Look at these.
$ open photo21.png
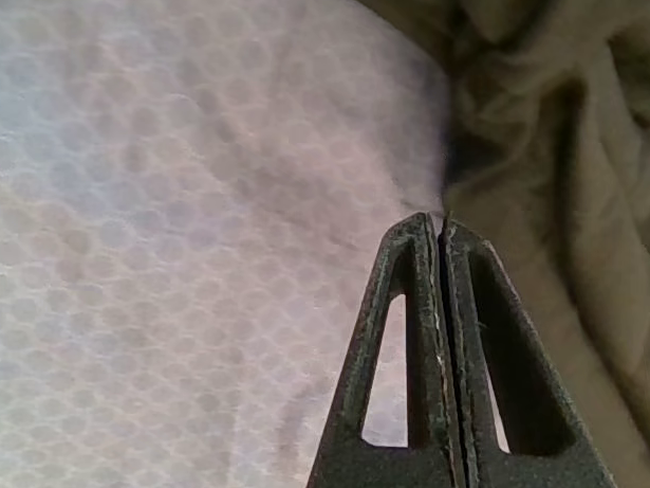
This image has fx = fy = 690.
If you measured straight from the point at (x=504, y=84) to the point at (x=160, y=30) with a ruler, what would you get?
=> 3 in.
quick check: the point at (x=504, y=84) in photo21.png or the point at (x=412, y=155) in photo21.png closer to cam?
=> The point at (x=504, y=84) in photo21.png.
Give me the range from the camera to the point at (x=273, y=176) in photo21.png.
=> 7 in.
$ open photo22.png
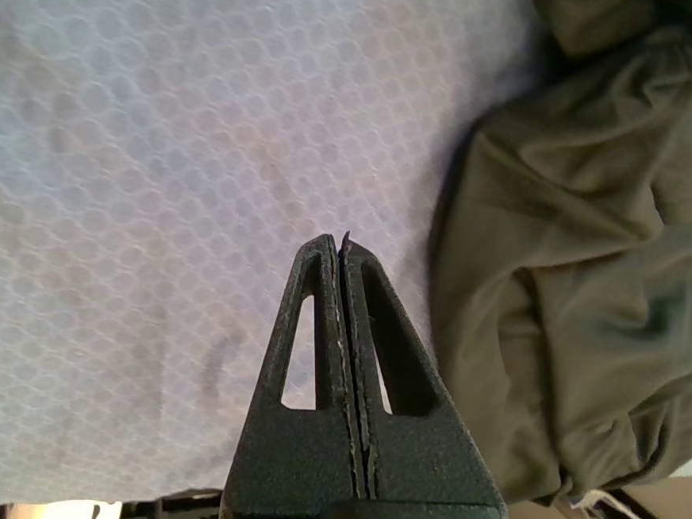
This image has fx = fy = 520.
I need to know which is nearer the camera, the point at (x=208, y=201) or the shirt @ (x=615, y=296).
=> The point at (x=208, y=201).
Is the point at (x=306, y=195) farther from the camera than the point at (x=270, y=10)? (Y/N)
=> Y.
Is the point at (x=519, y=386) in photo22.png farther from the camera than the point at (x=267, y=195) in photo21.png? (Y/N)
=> Y.
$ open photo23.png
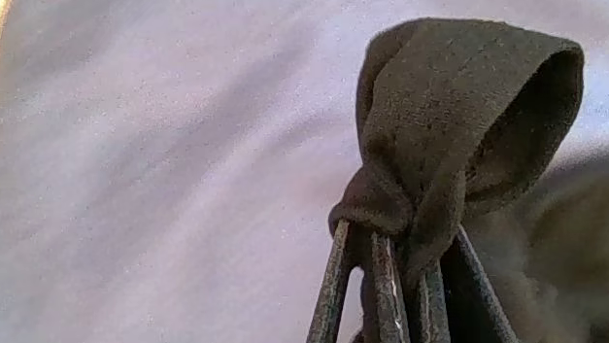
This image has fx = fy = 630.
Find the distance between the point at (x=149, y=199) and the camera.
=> 8 in.
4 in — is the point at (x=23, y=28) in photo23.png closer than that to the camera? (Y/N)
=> N.
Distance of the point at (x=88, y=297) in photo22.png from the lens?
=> 6 in.
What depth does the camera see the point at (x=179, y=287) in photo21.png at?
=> 7 in.
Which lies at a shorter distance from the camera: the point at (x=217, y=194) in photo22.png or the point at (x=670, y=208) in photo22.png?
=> The point at (x=217, y=194) in photo22.png.
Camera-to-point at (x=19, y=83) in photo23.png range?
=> 8 in.
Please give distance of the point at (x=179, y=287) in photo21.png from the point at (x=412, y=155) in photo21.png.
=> 3 in.
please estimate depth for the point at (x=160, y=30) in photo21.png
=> 6 in.
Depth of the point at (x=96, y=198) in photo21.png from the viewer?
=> 6 in.
